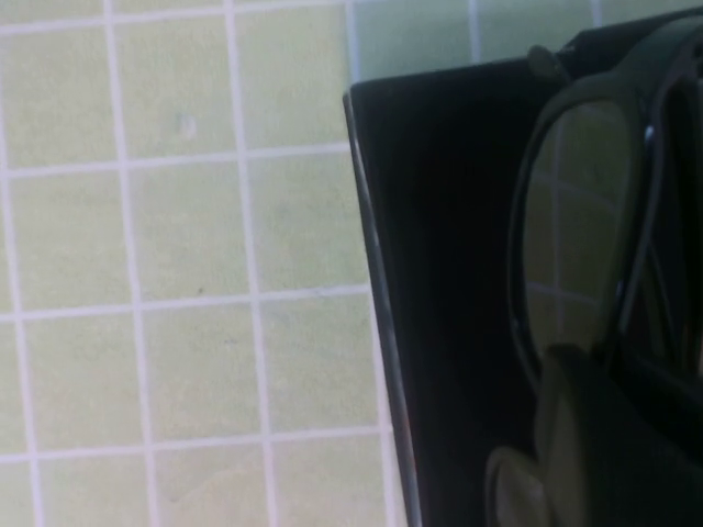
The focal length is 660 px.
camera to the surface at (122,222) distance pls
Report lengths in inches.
9.3 in
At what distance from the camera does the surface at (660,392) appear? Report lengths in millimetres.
97 mm
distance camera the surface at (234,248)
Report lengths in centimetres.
23.6 cm
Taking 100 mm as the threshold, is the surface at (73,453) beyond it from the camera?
yes
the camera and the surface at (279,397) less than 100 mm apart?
no
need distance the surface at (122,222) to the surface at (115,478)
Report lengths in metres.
0.090 m
